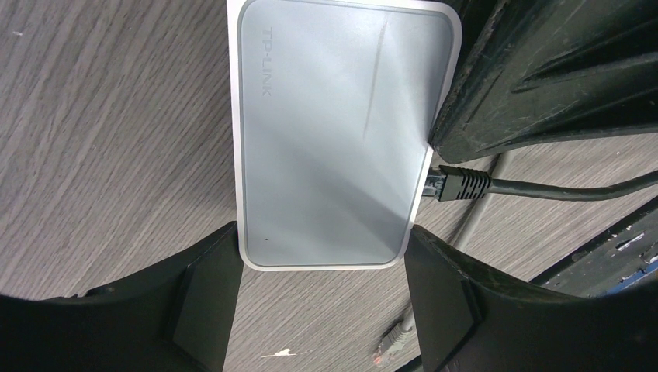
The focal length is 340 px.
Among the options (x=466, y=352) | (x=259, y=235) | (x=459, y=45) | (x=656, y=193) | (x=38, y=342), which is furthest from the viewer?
(x=656, y=193)

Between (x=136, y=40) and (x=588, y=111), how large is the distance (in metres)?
0.143

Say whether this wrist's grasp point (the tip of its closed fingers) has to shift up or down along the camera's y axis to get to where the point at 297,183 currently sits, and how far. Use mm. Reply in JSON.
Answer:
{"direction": "up", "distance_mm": 19}

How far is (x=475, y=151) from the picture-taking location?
0.113 meters

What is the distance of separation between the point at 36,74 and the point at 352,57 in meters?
0.109

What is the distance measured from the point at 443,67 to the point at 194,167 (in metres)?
0.106

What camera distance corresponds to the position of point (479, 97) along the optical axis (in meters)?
0.092

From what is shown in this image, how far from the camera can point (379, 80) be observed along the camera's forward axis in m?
0.106

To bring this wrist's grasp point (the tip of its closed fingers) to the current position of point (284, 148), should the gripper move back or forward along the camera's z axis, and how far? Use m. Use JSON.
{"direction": "back", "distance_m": 0.036}

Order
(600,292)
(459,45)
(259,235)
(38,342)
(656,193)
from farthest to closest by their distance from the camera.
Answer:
(600,292) > (656,193) > (259,235) > (459,45) > (38,342)

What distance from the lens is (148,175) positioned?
142 mm

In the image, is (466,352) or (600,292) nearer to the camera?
(466,352)

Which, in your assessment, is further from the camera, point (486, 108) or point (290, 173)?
point (290, 173)

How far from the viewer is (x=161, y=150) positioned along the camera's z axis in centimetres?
13.7

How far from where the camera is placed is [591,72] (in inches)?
3.16

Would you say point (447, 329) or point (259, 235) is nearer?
point (447, 329)

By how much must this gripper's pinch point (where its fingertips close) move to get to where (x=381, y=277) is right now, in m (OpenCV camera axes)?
(0.036, 0.038, 0.057)

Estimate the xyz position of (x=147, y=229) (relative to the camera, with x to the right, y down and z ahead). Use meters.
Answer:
(-0.086, 0.021, 0.157)

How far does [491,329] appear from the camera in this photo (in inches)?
2.66

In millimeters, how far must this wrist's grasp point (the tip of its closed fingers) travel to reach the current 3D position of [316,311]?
89

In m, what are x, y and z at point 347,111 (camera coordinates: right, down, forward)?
(0.006, -0.024, 0.109)

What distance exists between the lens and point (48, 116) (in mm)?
122

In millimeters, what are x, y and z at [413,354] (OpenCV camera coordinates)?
(68, 134, 266)

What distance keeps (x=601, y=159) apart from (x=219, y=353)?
0.212 m

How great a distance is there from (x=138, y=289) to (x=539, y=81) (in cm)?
10.8

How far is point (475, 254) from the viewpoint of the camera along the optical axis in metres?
0.209

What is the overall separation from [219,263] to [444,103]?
91 millimetres
